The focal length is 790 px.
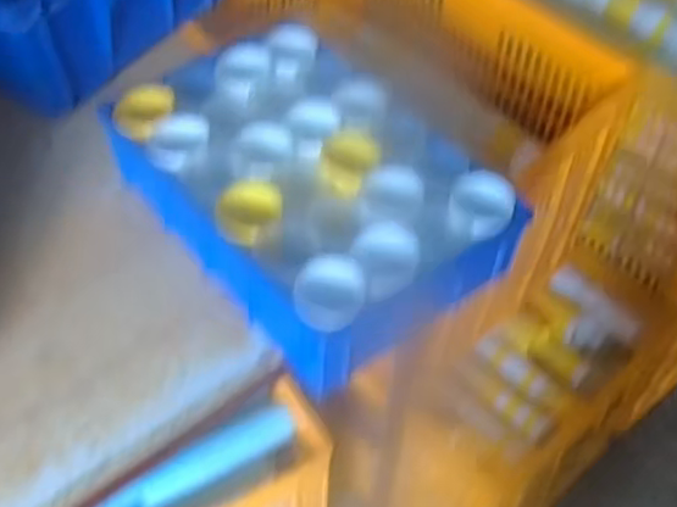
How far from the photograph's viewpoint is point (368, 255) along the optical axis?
730 mm

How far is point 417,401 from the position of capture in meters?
1.216

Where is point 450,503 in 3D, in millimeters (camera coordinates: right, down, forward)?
(177, 396, 1232)

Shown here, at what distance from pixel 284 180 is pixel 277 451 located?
1.871 feet

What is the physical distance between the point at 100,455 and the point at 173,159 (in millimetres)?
292

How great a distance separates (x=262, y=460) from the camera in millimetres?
1203

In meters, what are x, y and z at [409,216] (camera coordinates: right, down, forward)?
(0.068, -0.035, 0.751)

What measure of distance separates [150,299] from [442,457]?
1.971 ft

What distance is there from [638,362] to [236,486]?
0.731m

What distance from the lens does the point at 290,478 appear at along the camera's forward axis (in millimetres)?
1169

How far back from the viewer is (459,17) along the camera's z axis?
4.190 feet

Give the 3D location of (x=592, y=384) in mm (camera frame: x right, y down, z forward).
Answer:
(419, 216, 1284)

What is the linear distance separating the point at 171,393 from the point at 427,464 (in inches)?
24.25

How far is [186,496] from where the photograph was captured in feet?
3.745

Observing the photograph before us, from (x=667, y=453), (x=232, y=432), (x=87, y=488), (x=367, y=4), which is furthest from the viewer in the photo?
(x=667, y=453)

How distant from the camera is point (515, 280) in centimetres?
126.5

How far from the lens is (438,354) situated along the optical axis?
1.178m

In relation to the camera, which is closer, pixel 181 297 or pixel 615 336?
pixel 181 297

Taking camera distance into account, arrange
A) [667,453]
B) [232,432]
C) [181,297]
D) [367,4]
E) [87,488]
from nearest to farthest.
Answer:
[87,488]
[181,297]
[232,432]
[367,4]
[667,453]

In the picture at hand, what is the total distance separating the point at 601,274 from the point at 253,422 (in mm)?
645

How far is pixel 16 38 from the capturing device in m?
0.899

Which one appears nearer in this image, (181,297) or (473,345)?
(181,297)

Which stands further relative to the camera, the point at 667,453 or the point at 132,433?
the point at 667,453
